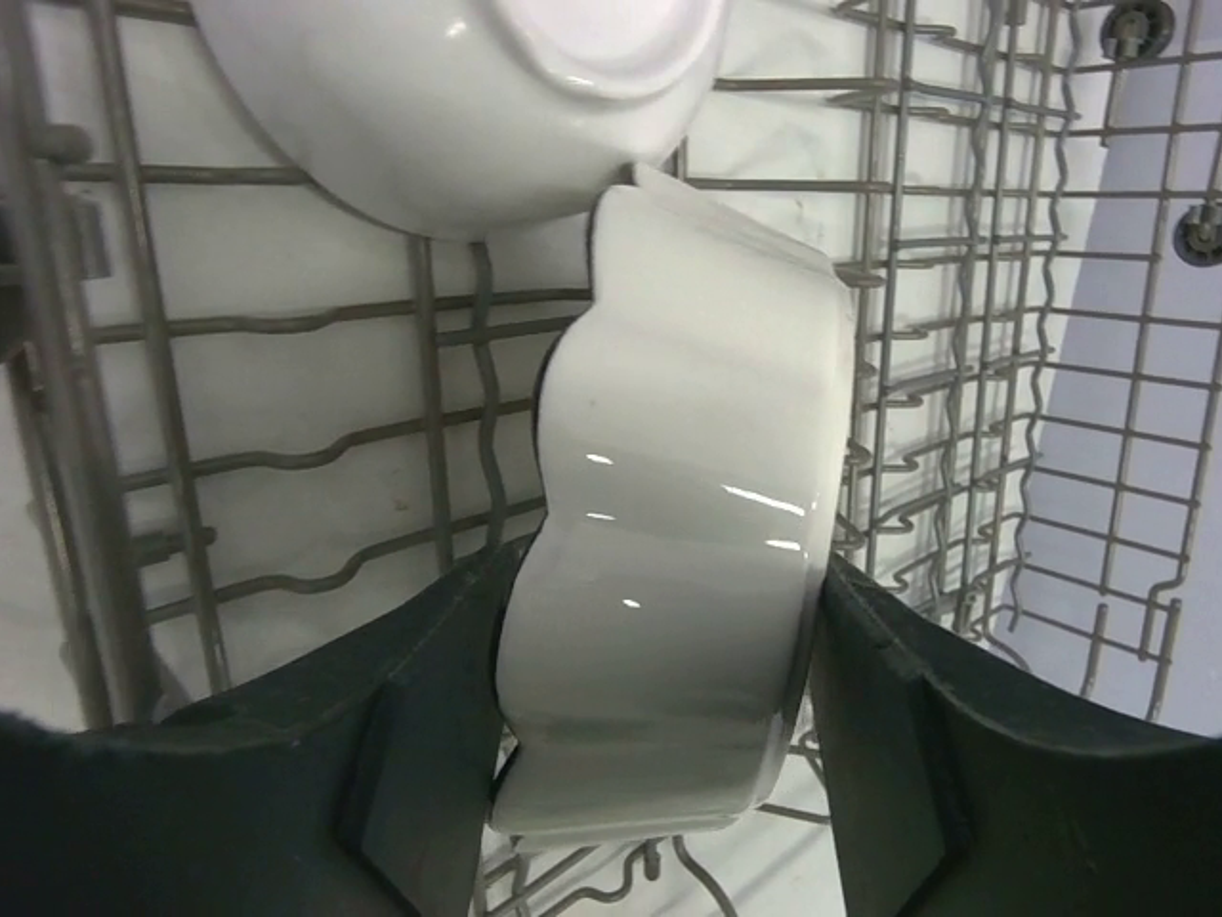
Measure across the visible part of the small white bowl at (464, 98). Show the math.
Physical size ≈ 8.5 cm
Opposite edges: (252, 120), (692, 120)
Size in the image = 692 − 252 = 440 px
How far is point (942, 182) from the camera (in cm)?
34.8
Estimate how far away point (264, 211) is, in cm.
16.8
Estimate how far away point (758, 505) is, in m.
0.12
